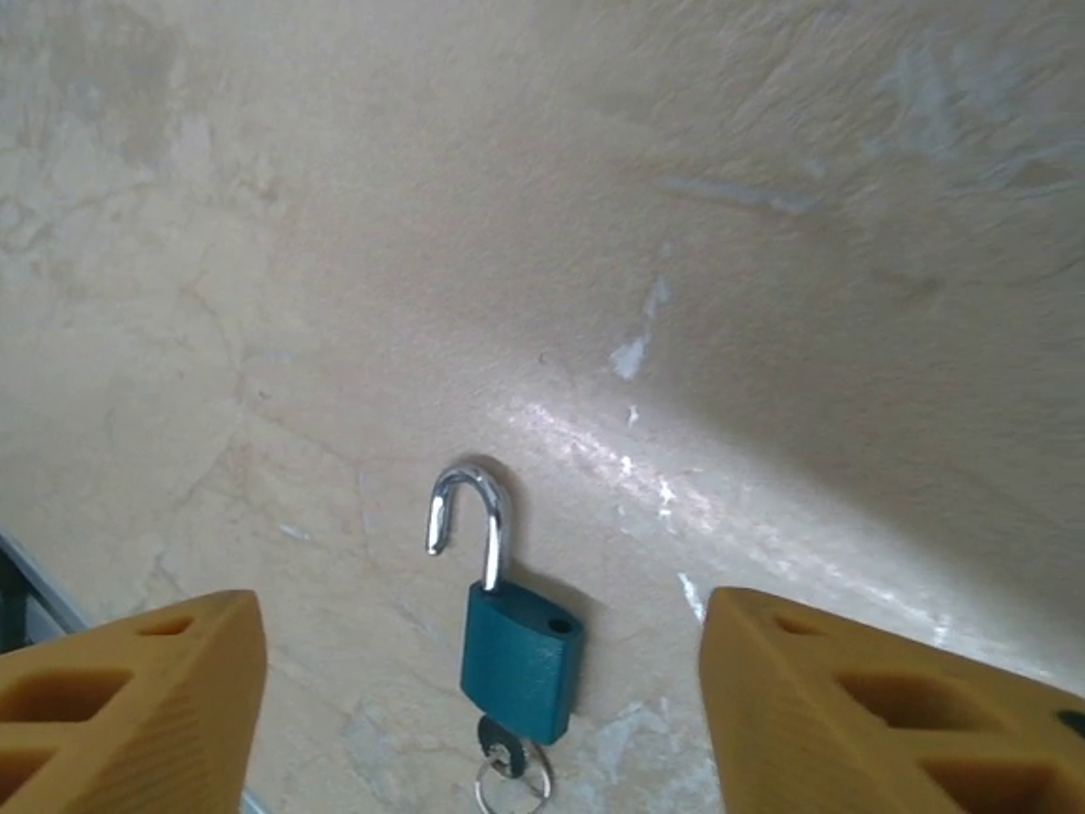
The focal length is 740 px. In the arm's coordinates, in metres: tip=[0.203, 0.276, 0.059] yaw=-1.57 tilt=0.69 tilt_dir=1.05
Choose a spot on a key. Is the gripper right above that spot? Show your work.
Key: at (511, 756)
Where the gripper would land: (646, 511)
Error right in the image: about -0.027 m
Error up in the image: about -0.059 m
Image right, in the arm's axes = (cos(yaw), sin(yaw)) = (cos(-1.57), sin(-1.57)) = (0.001, -1.000)
Image up, in the arm's axes = (-sin(yaw), cos(yaw)) = (1.000, 0.001)
Move = error right * image right + error up * image up = -0.027 * (0.001, -1.000) + (-0.059) * (1.000, 0.001) = (-0.059, 0.027) m
Target = tip + move = (0.203, 0.276) + (-0.059, 0.027) = (0.144, 0.303) m
Distance to move = sqrt((-0.059)^2 + 0.027^2) = 0.065 m
Lined up (within 0.02 m)? 0.065 >= 0.02, so no
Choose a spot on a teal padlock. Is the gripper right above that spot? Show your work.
Teal padlock: at (520, 660)
Where the gripper would land: (646, 511)
Error right in the image: about -0.021 m
Error up in the image: about -0.032 m
Image right, in the arm's axes = (cos(yaw), sin(yaw)) = (cos(-1.57), sin(-1.57)) = (0.001, -1.000)
Image up, in the arm's axes = (-sin(yaw), cos(yaw)) = (1.000, 0.001)
Move = error right * image right + error up * image up = -0.021 * (0.001, -1.000) + (-0.032) * (1.000, 0.001) = (-0.032, 0.021) m
Target = tip + move = (0.203, 0.276) + (-0.032, 0.021) = (0.171, 0.297) m
Distance to move = sqrt((-0.032)^2 + 0.021^2) = 0.038 m
Lined up (within 0.02 m)? 0.038 >= 0.02, so no
